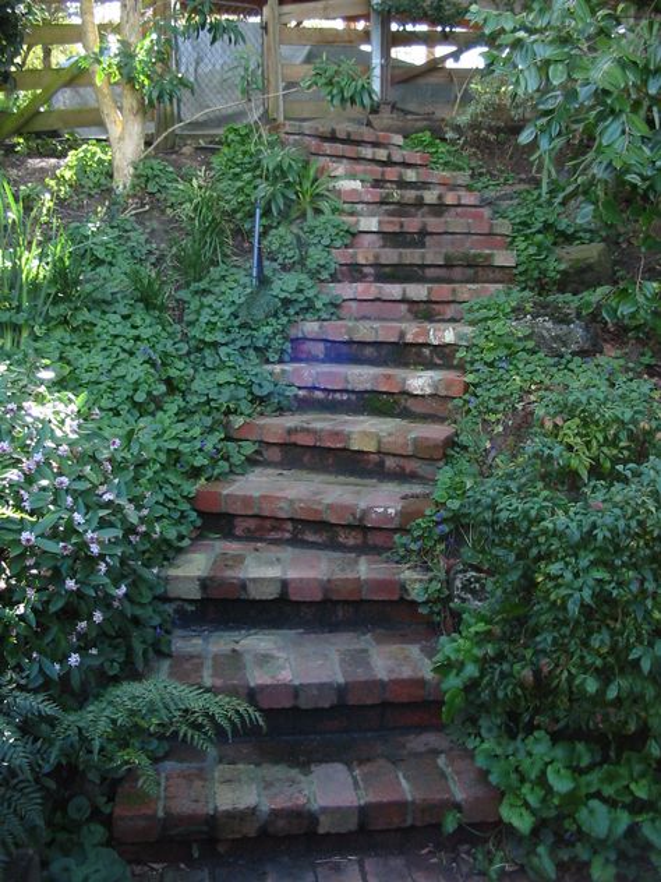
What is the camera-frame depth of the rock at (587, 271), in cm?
448.4
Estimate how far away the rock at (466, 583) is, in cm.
278.6
